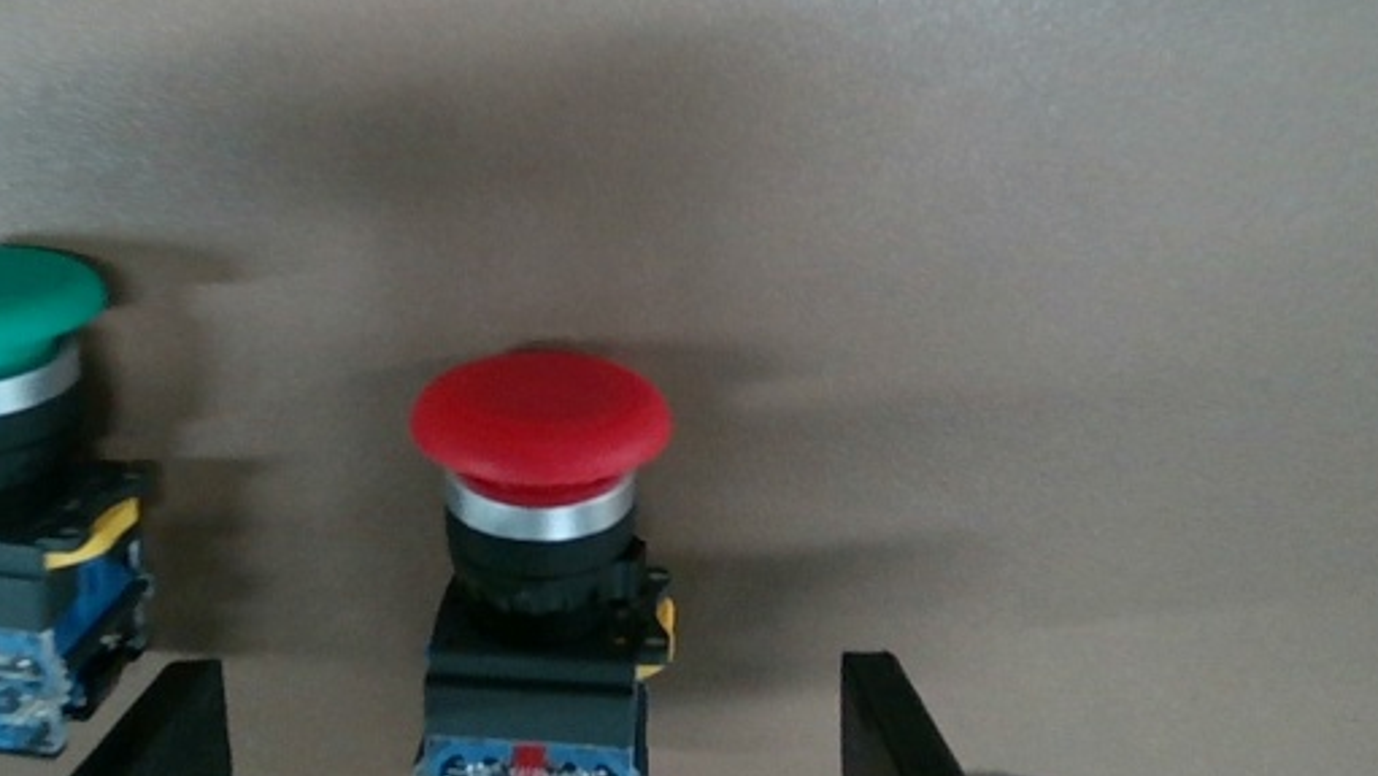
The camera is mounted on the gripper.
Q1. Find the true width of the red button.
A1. 3.9cm

